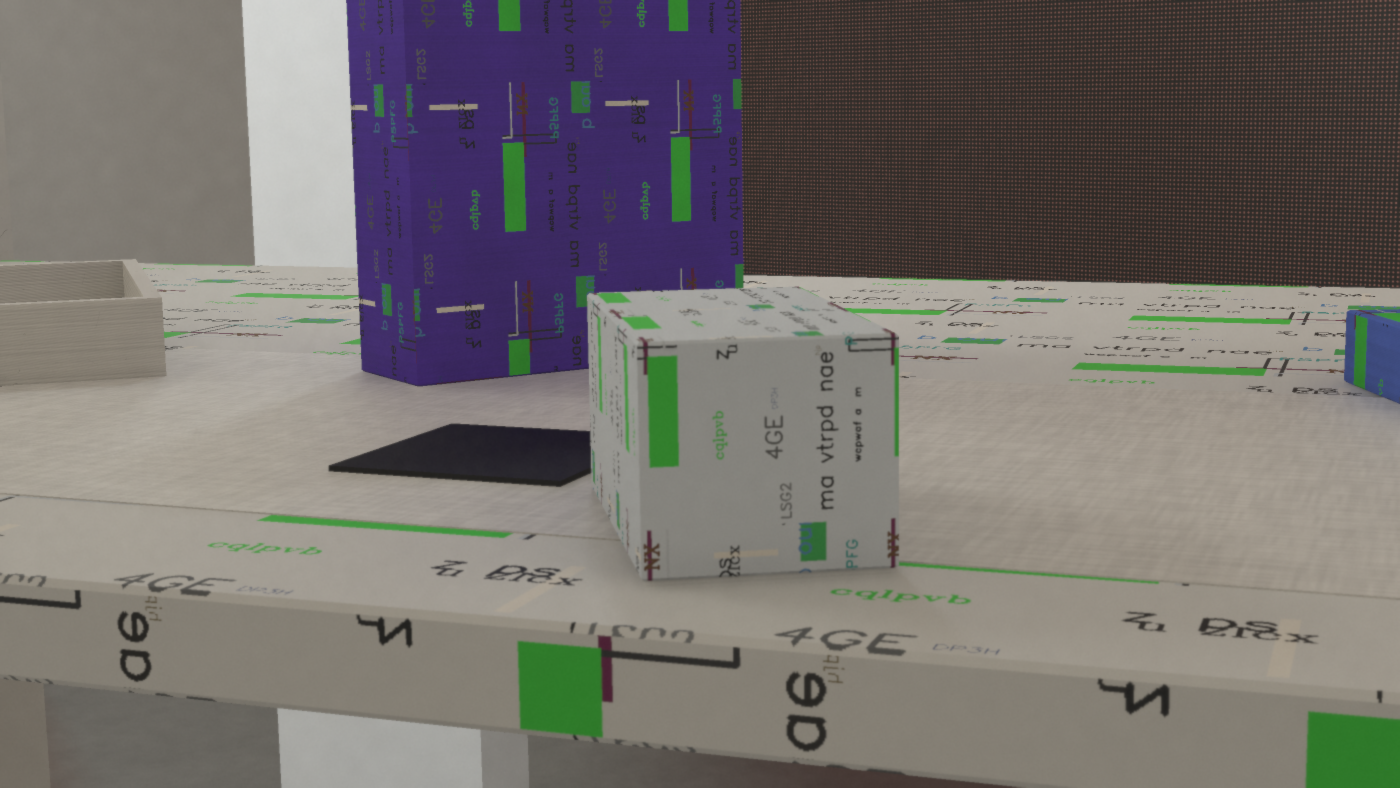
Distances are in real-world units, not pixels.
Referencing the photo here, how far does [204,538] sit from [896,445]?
0.669 feet

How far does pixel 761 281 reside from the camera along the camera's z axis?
50.11 inches

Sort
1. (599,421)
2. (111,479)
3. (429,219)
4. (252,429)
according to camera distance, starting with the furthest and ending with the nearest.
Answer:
(429,219) → (252,429) → (111,479) → (599,421)

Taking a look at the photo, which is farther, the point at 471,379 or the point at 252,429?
the point at 471,379

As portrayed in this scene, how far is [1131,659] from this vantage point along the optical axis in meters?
0.440

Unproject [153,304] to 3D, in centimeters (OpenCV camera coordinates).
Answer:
(-24.4, -4.0, 88.4)

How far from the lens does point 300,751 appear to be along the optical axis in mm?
2512

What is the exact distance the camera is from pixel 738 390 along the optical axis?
20.01 inches

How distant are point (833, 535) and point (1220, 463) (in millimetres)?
195

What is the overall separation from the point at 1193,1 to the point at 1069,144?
16.23 inches

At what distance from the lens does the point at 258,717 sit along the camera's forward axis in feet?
10.172

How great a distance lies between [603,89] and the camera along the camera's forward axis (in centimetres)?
87.9

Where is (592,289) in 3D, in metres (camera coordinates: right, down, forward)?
(-0.048, -0.047, 0.889)

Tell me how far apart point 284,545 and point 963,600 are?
0.196 metres

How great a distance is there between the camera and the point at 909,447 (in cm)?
69.3

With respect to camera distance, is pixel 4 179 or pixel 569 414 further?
pixel 4 179

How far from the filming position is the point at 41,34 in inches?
136.78
